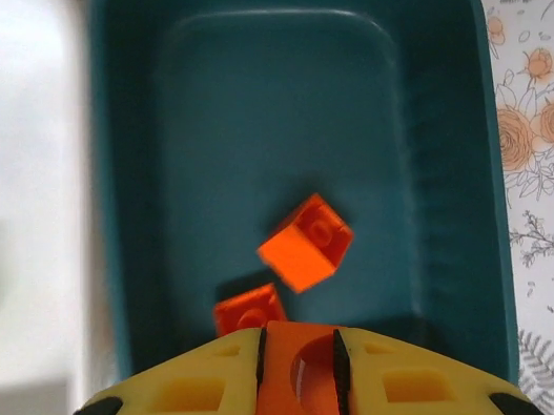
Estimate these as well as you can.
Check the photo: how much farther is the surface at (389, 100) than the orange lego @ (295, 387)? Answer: 15.6 cm.
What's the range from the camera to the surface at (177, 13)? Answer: 20.4 cm.
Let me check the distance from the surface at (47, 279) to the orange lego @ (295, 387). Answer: 17.8 cm.
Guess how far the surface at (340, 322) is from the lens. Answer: 22.8 cm.
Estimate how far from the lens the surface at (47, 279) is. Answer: 20.9 cm.
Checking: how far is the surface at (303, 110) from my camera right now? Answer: 22.5 cm.
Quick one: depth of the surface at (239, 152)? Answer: 22.1 cm.
